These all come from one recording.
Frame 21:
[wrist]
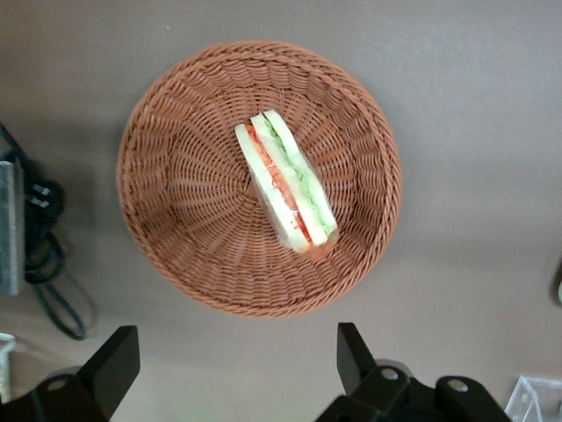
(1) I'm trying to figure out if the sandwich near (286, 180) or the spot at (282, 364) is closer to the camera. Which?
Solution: the sandwich near (286, 180)
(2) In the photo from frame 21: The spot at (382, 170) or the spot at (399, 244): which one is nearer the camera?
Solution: the spot at (382, 170)
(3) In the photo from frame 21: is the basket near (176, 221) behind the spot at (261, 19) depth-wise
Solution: yes
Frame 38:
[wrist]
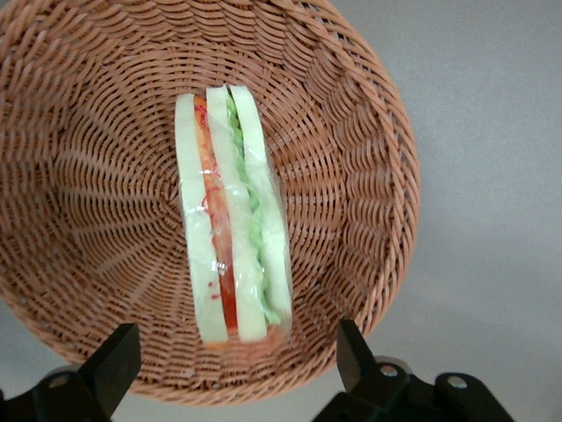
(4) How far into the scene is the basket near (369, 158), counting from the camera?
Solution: approximately 21.3 cm
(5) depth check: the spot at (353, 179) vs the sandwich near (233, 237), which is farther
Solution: the spot at (353, 179)
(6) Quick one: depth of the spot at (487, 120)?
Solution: approximately 24.2 cm
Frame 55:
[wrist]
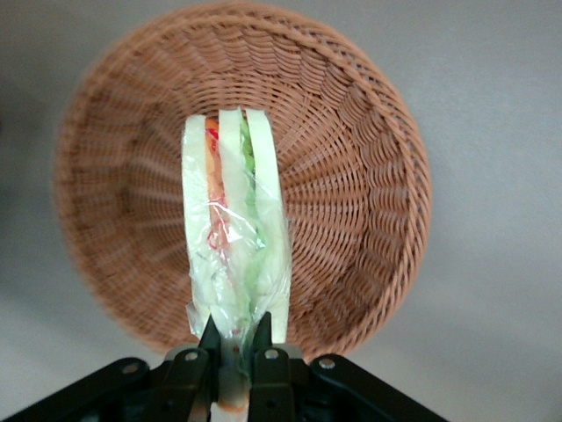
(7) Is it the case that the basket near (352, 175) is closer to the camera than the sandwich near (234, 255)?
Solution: no
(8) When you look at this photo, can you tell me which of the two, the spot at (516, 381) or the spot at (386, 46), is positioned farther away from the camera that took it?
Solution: the spot at (516, 381)
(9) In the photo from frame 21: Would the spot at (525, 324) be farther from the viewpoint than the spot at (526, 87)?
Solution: yes
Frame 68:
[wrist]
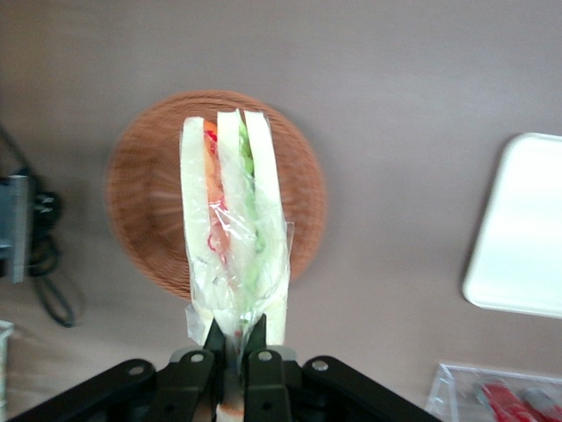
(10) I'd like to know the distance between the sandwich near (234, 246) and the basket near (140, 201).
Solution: approximately 38.6 cm
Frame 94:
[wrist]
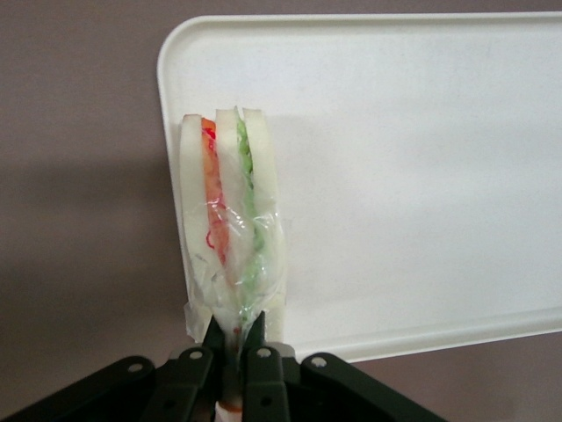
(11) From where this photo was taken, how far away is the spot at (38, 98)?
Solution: approximately 21.5 cm
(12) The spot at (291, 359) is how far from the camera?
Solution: approximately 12.3 cm
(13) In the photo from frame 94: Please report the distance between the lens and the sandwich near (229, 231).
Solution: approximately 14.9 cm
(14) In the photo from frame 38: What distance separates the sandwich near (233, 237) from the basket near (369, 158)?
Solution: approximately 10.5 cm
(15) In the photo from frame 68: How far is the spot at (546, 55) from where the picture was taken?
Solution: approximately 43.6 cm
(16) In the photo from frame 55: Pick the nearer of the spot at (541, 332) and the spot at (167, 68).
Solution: the spot at (167, 68)
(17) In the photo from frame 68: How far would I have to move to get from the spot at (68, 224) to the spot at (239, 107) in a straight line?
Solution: approximately 33.6 cm
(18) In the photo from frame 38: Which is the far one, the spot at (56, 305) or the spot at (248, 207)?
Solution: the spot at (56, 305)
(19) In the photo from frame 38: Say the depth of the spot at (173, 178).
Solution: approximately 24.9 cm
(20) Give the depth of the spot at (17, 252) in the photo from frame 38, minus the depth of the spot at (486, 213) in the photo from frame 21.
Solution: -16.3 cm
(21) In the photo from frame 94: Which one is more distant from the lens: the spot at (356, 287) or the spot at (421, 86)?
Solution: the spot at (356, 287)
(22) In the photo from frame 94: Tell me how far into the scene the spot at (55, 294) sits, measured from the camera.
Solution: approximately 25.1 cm
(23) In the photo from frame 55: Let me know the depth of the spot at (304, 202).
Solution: approximately 29.2 cm
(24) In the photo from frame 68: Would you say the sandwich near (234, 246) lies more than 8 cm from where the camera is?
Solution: yes
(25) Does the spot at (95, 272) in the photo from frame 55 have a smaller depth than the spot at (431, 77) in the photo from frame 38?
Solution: no
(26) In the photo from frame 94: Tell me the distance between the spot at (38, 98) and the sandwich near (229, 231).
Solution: approximately 16.8 cm
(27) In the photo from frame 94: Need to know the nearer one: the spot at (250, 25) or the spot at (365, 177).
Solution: the spot at (250, 25)
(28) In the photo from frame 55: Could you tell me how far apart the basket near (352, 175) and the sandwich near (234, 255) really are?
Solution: approximately 16.6 cm
